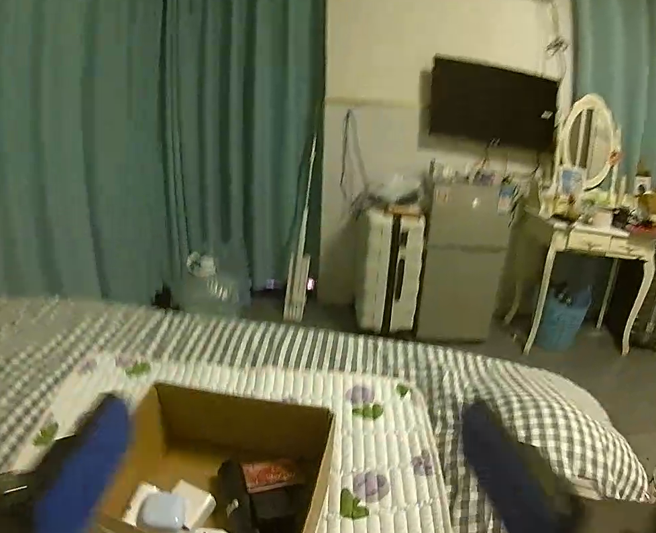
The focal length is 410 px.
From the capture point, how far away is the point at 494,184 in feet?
5.879

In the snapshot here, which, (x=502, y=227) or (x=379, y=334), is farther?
(x=379, y=334)

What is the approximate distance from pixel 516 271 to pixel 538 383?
5.643ft

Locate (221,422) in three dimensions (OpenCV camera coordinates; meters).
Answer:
(-0.123, 0.183, 0.449)

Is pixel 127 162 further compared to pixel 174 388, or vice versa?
pixel 127 162

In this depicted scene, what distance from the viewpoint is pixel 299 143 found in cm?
218.0

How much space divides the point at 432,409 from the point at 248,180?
1915mm

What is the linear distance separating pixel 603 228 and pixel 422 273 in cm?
97.6

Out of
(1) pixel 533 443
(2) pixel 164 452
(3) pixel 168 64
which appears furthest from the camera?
(3) pixel 168 64

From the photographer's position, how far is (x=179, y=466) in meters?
0.441

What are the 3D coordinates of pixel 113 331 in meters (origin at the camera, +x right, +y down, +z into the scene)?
(-0.373, 0.112, 0.649)

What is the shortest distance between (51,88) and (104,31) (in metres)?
0.468

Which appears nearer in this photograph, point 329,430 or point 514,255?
point 329,430

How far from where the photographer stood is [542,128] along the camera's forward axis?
190.2 cm

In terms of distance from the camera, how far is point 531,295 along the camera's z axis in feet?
6.918

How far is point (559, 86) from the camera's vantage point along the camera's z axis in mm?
1836

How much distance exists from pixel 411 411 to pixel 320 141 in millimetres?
1813

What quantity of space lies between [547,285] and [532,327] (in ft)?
0.788

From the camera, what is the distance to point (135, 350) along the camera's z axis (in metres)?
0.618

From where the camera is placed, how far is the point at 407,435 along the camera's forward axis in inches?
19.63

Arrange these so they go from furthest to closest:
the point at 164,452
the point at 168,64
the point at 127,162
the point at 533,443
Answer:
the point at 168,64 → the point at 127,162 → the point at 164,452 → the point at 533,443

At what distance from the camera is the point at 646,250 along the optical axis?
166.1cm

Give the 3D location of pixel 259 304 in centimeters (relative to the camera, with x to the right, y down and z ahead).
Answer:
(-37.9, 21.3, 228.4)
